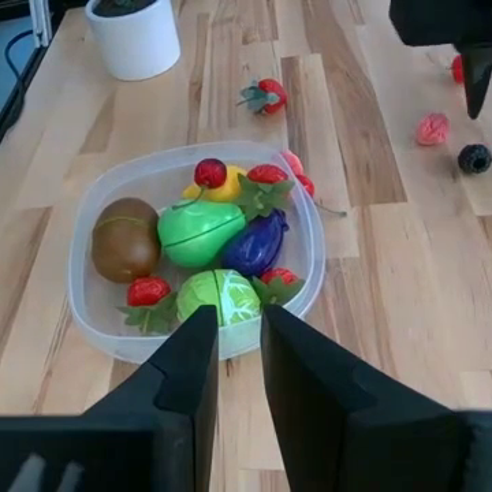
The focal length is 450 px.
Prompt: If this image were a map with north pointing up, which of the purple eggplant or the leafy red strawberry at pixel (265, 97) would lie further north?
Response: the leafy red strawberry

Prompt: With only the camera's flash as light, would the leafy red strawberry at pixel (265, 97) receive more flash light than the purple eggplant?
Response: no

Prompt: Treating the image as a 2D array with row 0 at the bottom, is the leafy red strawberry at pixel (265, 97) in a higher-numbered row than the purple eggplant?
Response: yes

